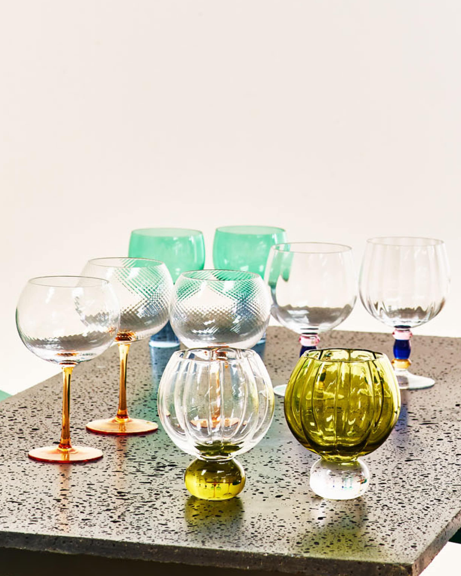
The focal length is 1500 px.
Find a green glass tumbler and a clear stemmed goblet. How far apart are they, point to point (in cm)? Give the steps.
Green glass tumbler: pixel (174, 259), depth ≈ 210.0 cm
Clear stemmed goblet: pixel (66, 340), depth ≈ 153.2 cm
Gap across the image ≈ 12.9 cm
Depth gap = 210.0 − 153.2 = 56.8 cm
Distance = √(gap across the image² + depth gap²) = √(12.9² + 56.8²) = 58.2 cm
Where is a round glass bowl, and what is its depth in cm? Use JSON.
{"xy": [215, 414], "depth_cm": 141.3}
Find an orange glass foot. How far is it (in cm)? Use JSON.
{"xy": [65, 455], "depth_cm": 154.3}
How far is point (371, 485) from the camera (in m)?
1.48
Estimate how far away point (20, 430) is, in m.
1.64
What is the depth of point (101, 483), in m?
1.47
